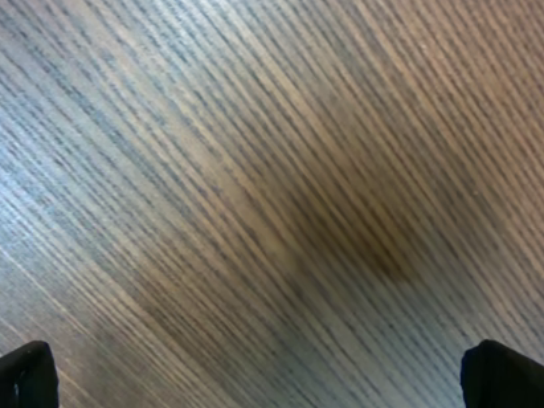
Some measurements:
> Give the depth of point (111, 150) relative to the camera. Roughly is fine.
11cm
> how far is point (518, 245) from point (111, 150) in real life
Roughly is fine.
11cm
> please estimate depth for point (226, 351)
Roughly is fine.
12cm
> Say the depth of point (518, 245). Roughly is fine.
12cm
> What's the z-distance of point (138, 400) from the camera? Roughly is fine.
13cm
